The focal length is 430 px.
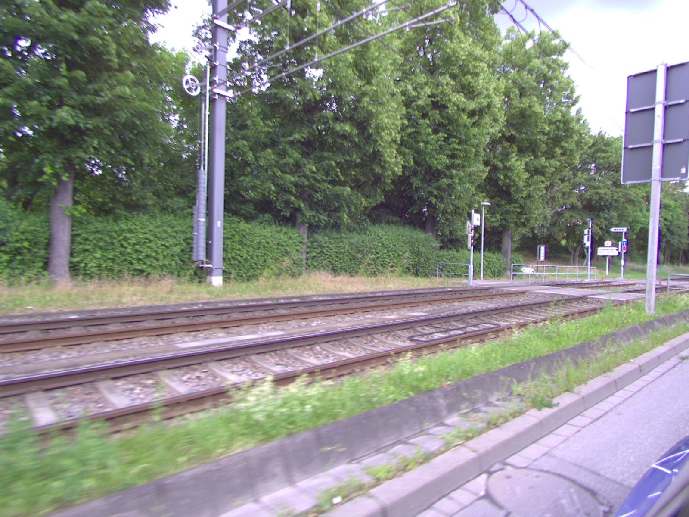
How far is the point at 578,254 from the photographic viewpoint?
48.4m

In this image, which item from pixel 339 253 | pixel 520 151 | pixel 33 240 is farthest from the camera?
pixel 520 151

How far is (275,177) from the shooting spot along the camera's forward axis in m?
15.0

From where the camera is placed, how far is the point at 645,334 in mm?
7619

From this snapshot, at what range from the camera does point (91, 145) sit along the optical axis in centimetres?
1026

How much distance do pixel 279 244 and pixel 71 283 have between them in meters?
6.74

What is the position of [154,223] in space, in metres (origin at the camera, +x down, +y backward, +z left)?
(-1.01, -12.59, 5.73)

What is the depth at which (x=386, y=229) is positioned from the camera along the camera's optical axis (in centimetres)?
1952

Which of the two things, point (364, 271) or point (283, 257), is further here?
point (364, 271)

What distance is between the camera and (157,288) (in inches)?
452

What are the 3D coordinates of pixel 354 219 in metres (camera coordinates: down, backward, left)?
(-1.60, -18.42, -0.40)

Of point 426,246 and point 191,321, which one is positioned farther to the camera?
point 426,246

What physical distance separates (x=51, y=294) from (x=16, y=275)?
6.34ft

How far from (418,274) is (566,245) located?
43.7 m

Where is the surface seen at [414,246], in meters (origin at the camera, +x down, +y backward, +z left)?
(-0.55, -19.82, -3.18)

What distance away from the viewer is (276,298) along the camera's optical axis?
1172cm

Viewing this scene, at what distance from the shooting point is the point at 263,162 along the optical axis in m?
14.3

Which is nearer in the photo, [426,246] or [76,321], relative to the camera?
[76,321]

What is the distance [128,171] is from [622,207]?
1897 inches

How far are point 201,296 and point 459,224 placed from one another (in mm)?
14247

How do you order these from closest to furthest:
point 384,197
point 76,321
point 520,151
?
point 76,321, point 384,197, point 520,151

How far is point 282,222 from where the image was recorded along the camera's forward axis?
53.3 ft

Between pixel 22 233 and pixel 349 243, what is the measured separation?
36.1ft
